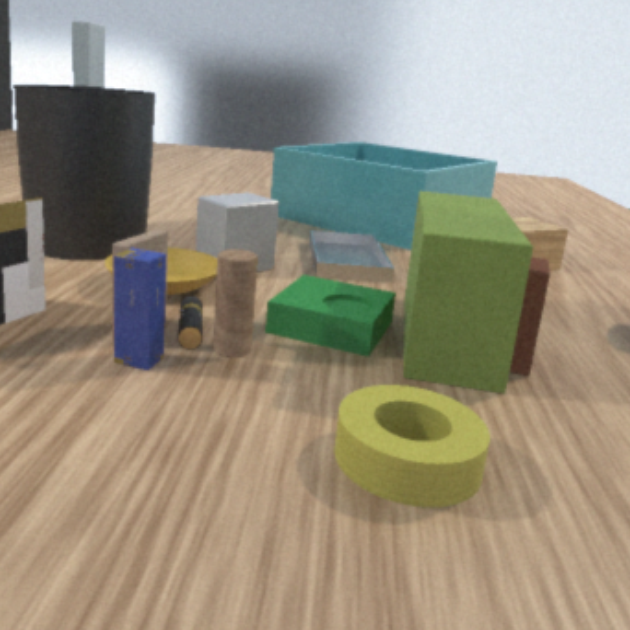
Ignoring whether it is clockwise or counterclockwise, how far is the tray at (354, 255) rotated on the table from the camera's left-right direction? around 87°
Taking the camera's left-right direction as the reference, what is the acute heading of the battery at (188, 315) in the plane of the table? around 80°
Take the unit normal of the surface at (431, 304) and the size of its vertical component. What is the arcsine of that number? around 0°
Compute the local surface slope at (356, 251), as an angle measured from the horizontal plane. around 2°
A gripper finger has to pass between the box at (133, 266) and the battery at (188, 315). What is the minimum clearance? around 1.5 cm
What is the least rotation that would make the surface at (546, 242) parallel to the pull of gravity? around 0°
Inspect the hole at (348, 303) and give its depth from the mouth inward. around 0.4 cm
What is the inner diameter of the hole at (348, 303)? around 3.2 cm
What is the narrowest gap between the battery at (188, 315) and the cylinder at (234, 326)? around 0.6 cm
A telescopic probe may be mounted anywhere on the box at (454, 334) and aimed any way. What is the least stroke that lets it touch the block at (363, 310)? around 0.8 cm
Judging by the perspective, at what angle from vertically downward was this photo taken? around 69°
